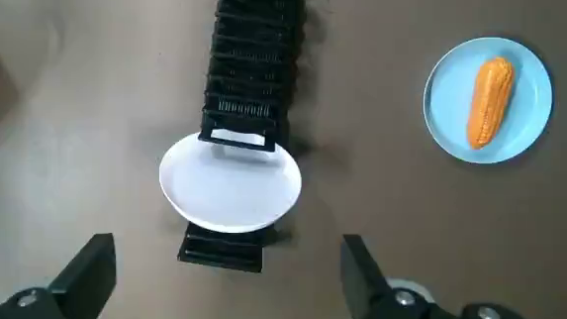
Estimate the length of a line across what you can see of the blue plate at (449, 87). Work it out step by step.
Physical size ≈ 18.6 cm
Edge pixels: (487, 38), (487, 162)
Apparent size = 162 - 38 = 124 px
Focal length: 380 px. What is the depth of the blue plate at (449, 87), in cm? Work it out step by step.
Distance from the camera = focal length × physical size / apparent size = 380 × 18.6 / 124 = 57.0 cm
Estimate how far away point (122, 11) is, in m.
0.582
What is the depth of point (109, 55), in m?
0.589
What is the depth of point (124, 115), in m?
0.597
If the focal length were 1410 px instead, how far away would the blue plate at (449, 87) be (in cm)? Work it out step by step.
Distance from the camera = focal length × physical size / apparent size = 1410 × 18.6 / 124 = 211.5 cm
